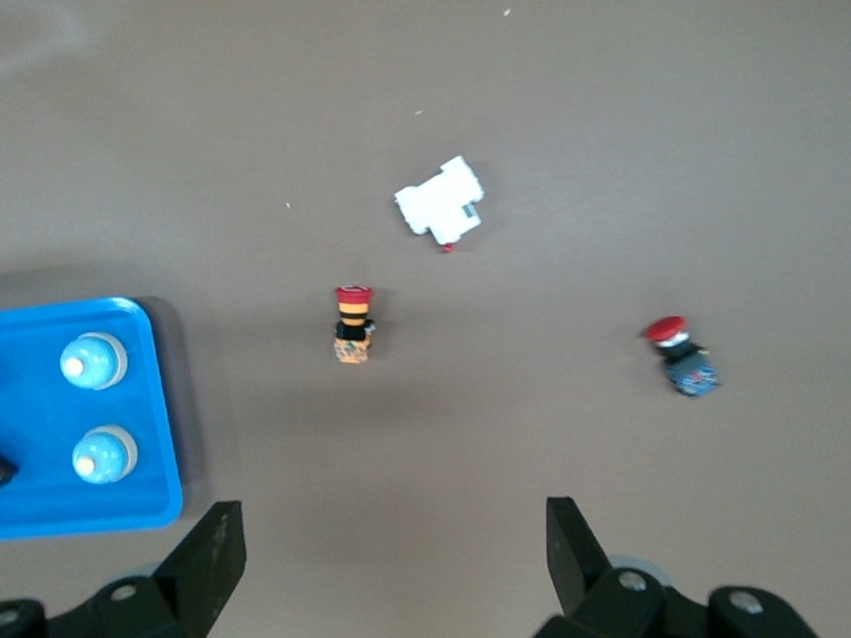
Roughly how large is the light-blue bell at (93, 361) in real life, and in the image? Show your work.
Real size: about 6.1 cm
Edge pixels: (93, 332), (93, 388)
Size in the image = 388 - 332 = 56 px
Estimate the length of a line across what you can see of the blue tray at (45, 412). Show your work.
Real size: about 26.8 cm
Edge pixels: (75, 302), (92, 531)
Size in the image = sqrt((92 - 75)^2 + (531 - 302)^2) = 230 px
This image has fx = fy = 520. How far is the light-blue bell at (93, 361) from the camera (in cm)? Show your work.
Depth = focal length * real size / size in the image = 520 * 6.1 / 56 = 56.6 cm
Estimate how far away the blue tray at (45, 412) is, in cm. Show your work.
Depth = focal length * real size / size in the image = 520 * 26.8 / 230 = 60.6 cm
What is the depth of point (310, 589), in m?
0.606
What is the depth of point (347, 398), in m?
0.570
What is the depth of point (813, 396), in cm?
52.5
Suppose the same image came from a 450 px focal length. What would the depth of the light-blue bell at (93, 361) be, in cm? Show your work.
Depth = focal length * real size / size in the image = 450 * 6.1 / 56 = 49.0 cm
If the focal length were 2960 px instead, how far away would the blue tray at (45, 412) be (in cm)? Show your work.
Depth = focal length * real size / size in the image = 2960 * 26.8 / 230 = 344.9 cm
